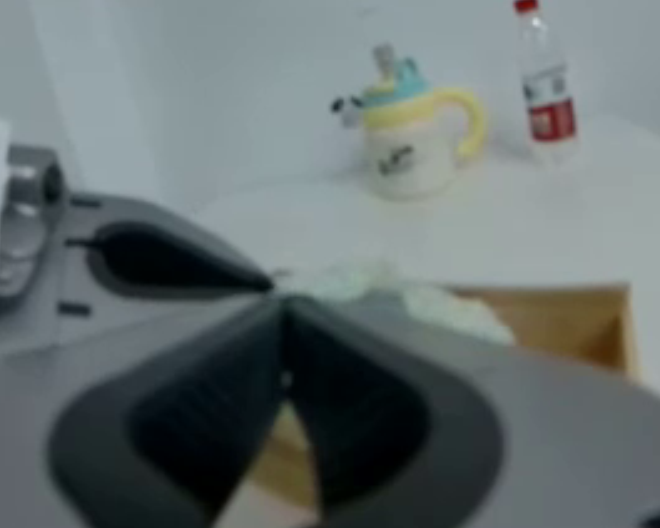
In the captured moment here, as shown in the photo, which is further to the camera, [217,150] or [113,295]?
[217,150]

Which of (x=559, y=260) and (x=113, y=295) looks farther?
(x=559, y=260)

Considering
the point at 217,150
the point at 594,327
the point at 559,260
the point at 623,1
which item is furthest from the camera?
the point at 217,150

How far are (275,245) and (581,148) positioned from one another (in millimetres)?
459

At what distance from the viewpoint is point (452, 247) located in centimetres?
40.4

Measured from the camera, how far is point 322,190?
65.5cm

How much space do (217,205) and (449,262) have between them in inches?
19.89

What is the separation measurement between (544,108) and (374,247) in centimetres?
27.9

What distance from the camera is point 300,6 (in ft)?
1.786

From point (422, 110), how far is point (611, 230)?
0.261 m

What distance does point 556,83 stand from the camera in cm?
40.1

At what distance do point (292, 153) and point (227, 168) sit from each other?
6.05 inches

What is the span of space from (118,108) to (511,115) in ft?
2.583

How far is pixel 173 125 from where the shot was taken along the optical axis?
730mm

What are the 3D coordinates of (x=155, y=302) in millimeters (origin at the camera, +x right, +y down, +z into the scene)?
(-69, 19, 149)

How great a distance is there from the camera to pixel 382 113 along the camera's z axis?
465mm

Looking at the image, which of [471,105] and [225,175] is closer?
[471,105]

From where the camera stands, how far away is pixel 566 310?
0.632ft

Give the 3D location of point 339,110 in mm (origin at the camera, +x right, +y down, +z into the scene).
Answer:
(18, -215, 507)

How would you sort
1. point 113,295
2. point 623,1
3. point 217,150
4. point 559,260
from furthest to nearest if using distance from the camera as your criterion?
1. point 217,150
2. point 623,1
3. point 559,260
4. point 113,295

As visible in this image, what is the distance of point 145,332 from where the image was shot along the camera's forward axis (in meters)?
0.087

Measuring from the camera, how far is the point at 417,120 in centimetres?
46.0

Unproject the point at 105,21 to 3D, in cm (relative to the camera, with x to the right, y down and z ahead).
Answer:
(-50.0, -50.3, 61.4)
